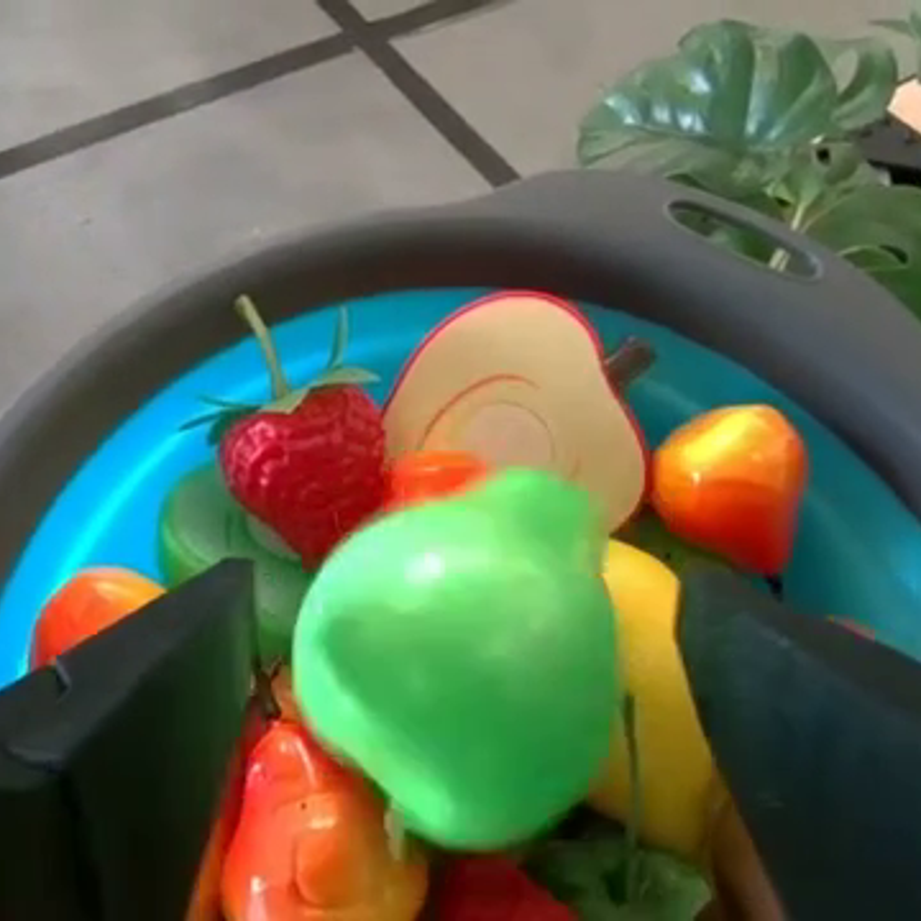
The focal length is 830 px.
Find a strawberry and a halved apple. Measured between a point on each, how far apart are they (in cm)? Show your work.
Strawberry: at (300, 443), depth ≈ 14.9 cm
Halved apple: at (505, 397), depth ≈ 16.7 cm
Offset in the image plane ≈ 4.0 cm
Depth offset = 16.7 - 14.9 = 1.8 cm
Straight-line distance = sqrt(offset in the image plane^2 + depth offset^2) = sqrt(4.0^2 + 1.8^2) = 4.4 cm
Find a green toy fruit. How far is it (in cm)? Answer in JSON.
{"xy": [489, 694], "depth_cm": 9.9}
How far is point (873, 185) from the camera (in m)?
0.21
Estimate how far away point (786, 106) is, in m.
0.23
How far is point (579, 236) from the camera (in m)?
0.17
